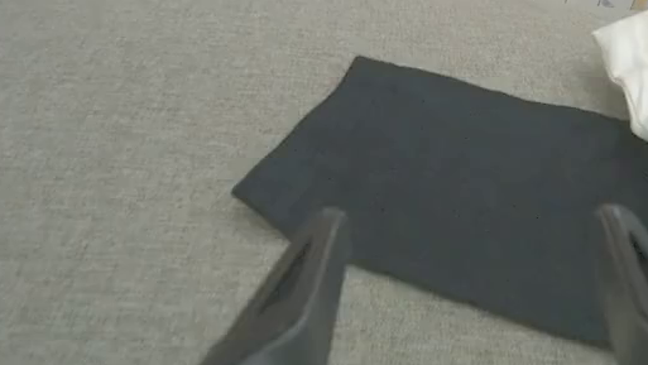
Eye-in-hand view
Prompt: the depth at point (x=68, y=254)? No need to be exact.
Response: 20 cm

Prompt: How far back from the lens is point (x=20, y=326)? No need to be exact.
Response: 19 cm

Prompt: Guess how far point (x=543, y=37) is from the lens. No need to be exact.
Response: 30 cm

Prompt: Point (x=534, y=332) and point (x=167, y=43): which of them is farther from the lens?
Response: point (x=167, y=43)

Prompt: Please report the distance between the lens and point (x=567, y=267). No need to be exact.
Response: 19 cm

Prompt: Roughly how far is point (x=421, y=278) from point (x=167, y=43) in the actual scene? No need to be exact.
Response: 16 cm

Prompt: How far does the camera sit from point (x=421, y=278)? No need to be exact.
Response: 19 cm

